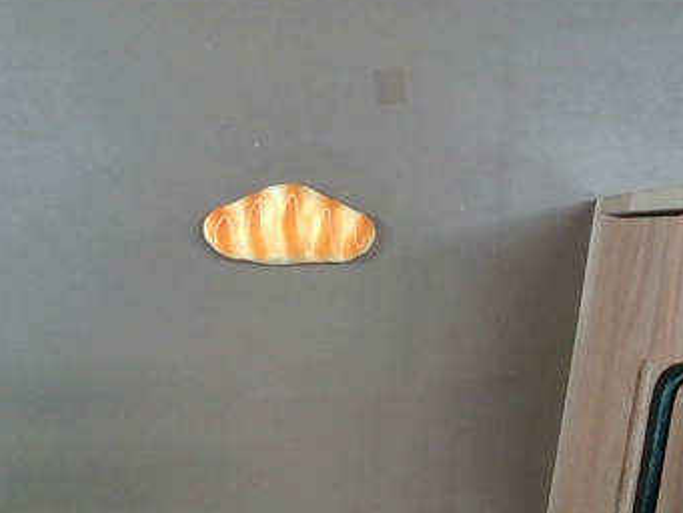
What's the camera's distance to the surface at x=235, y=51?
a) 412 millimetres
b) 636 millimetres
c) 267 millimetres
-> b) 636 millimetres
Need depth of the surface at x=583, y=433 from the camera.
a) 2672 millimetres
b) 1255 millimetres
c) 589 millimetres
-> c) 589 millimetres
How far is the surface at x=467, y=277 from me, looking through this camera?
a) 639 millimetres
b) 1354 millimetres
-> a) 639 millimetres
